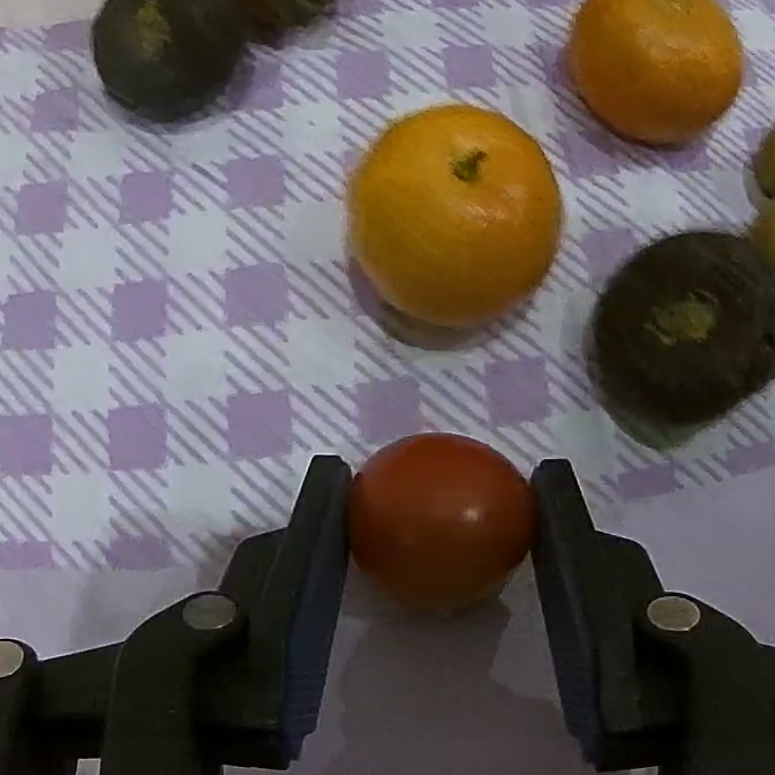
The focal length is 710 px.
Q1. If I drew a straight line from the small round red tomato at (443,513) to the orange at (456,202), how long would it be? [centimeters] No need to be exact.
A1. 5cm

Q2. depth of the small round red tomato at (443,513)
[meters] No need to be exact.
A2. 0.10m

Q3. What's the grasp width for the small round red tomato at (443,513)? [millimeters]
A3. 29mm

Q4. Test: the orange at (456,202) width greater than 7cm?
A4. No

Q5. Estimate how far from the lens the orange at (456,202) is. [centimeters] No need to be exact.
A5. 12cm

